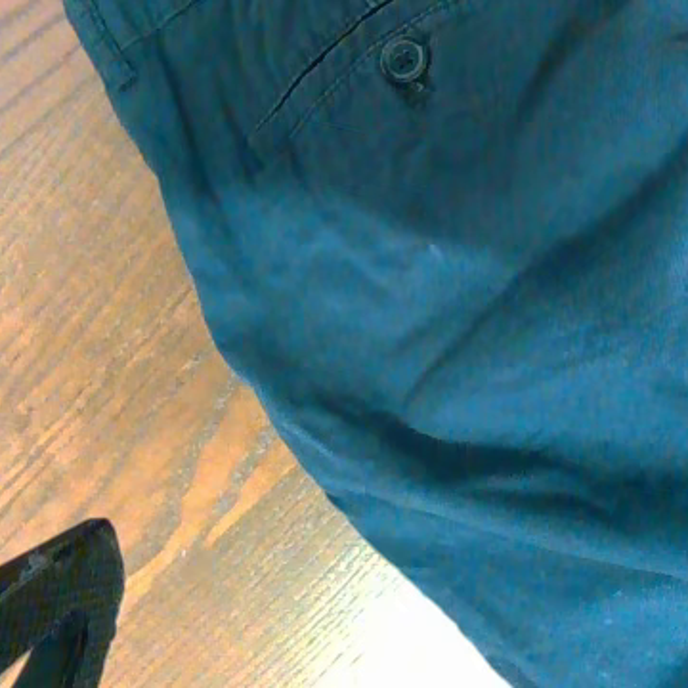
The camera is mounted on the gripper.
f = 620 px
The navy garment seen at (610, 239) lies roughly 4.8 inches from the fingertips.
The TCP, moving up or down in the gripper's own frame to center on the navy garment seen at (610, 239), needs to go 0.9 inches up.
